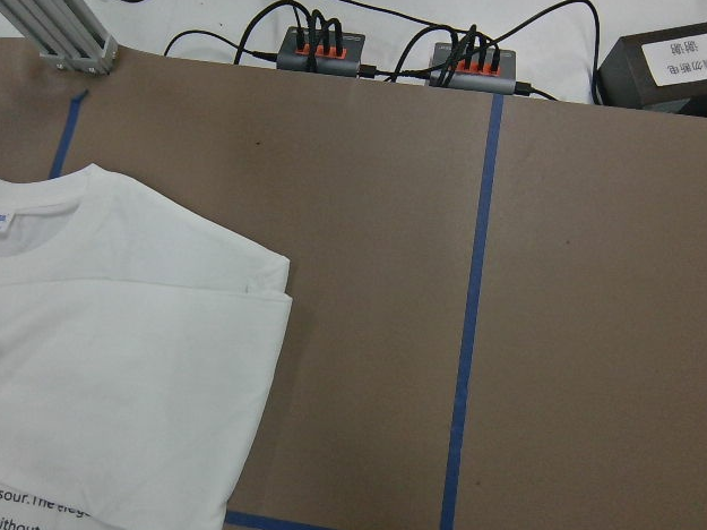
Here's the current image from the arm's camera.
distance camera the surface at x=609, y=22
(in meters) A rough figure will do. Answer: Close to 0.62 meters.
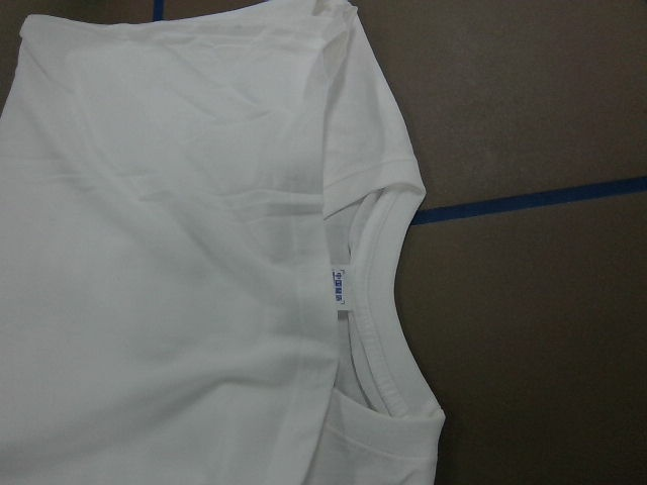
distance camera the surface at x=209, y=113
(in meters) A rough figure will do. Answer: Close to 0.38 meters.
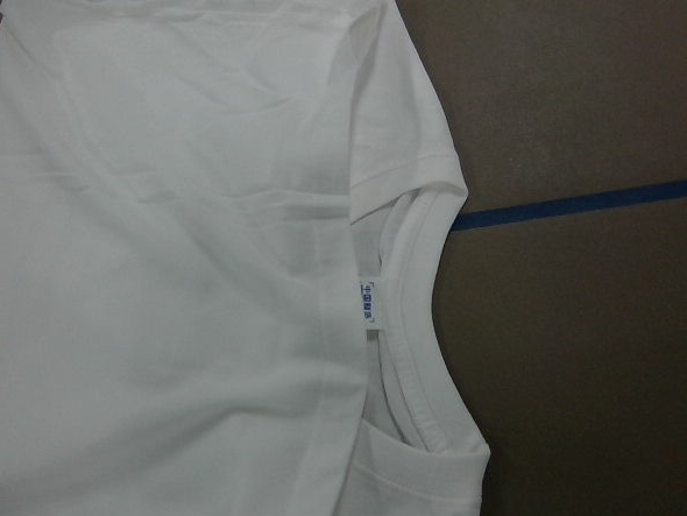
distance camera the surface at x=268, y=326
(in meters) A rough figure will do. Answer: Close to 0.31 meters.
